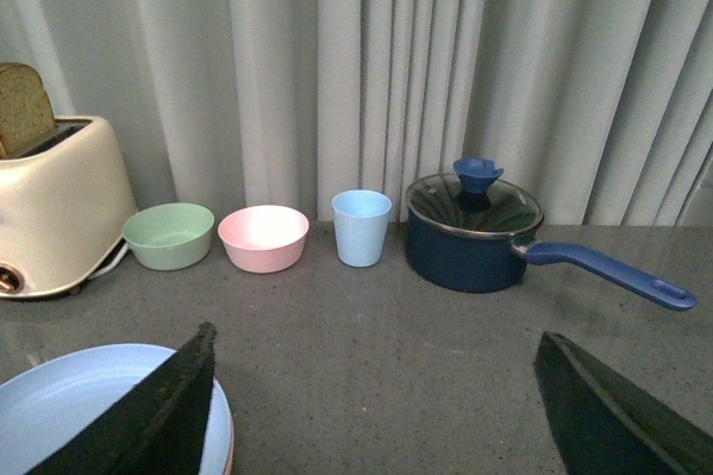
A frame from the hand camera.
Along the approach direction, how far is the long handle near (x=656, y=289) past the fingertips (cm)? 26.6cm
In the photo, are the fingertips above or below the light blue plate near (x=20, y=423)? above
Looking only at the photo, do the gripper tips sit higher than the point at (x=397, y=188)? no
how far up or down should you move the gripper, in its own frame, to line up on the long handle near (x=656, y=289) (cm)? down 18.0cm
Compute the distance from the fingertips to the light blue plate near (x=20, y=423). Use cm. 40.5cm
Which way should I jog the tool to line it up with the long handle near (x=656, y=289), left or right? right
